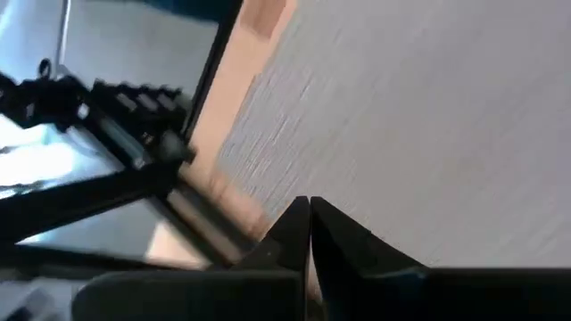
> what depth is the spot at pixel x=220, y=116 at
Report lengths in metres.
0.360 m
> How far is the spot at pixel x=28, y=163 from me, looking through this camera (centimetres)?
170.6 cm
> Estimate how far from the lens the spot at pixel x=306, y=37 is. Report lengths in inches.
11.6 in
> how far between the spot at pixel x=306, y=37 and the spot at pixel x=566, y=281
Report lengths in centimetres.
29.4 cm
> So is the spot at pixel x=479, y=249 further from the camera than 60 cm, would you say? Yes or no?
No
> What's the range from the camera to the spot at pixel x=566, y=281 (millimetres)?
35 mm
